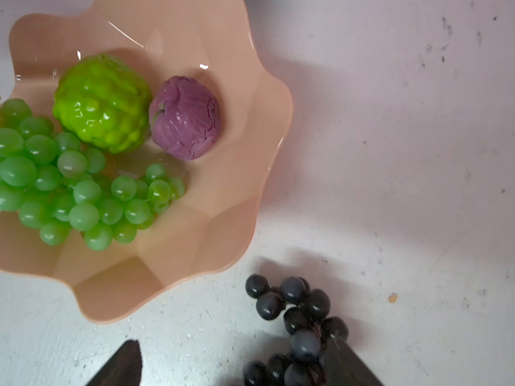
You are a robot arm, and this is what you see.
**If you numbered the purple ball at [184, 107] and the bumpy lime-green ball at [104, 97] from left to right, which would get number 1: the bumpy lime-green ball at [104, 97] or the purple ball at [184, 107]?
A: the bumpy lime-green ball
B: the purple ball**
A

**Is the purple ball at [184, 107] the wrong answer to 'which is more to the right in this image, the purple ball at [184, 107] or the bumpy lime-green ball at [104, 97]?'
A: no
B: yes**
A

